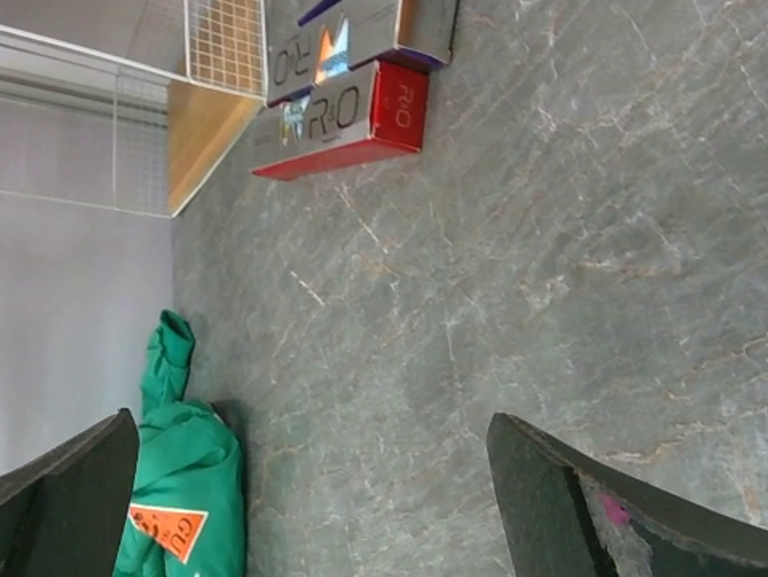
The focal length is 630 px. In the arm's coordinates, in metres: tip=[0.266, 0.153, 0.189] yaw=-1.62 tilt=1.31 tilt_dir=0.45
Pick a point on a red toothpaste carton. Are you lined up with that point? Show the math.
Red toothpaste carton: at (363, 114)
Spot straight below the gripper: (722, 427)
Error right in the image ≈ -0.166 m
Error up in the image ≈ 0.191 m
Image right, in the arm's axes = (cos(yaw), sin(yaw)) = (cos(-1.62), sin(-1.62)) = (-0.049, -0.999)
Image up, in the arm's axes = (-sin(yaw), cos(yaw)) = (0.999, -0.049)
Move = error right · image right + error up · image up = -0.166 · (-0.049, -0.999) + 0.191 · (0.999, -0.049) = (0.199, 0.156) m
New position = tip + move = (0.266, 0.153) + (0.199, 0.156) = (0.465, 0.309) m
Distance to move = √(0.199² + 0.156²) = 0.253 m
Lined up (within 0.02 m)? 0.253 ≥ 0.02, so no
